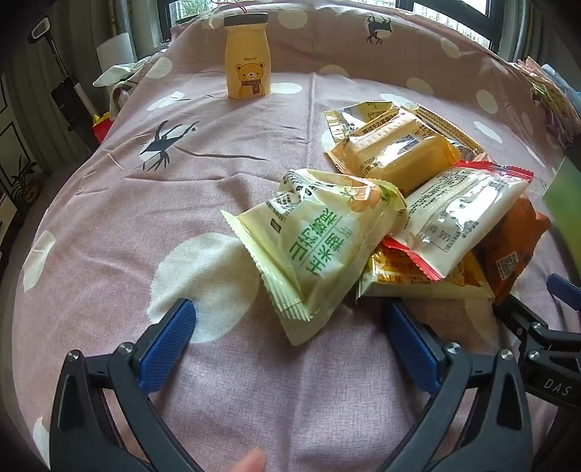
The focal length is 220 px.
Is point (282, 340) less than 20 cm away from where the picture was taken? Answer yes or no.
Yes
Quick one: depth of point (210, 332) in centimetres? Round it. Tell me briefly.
It's roughly 10 cm from the lens.
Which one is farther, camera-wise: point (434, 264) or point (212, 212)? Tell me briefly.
Point (212, 212).
